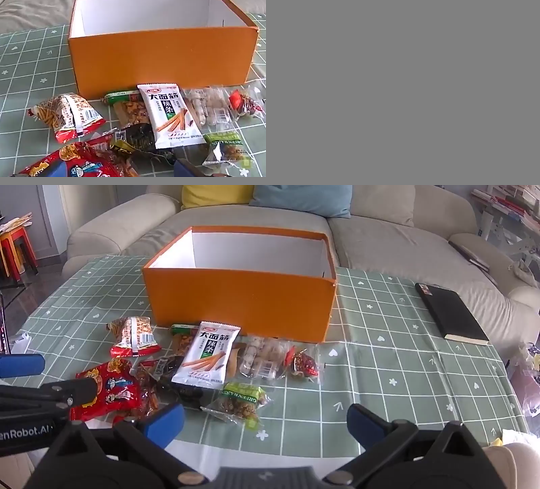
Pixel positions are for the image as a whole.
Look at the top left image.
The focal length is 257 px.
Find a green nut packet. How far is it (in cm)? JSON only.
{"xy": [225, 149], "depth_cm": 27.8}
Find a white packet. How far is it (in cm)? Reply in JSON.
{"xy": [169, 116], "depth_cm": 33.3}
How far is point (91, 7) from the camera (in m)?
0.514
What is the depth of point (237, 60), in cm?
37.8
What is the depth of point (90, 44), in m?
0.346
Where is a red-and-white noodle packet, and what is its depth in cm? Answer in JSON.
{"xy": [67, 116], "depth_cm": 33.8}
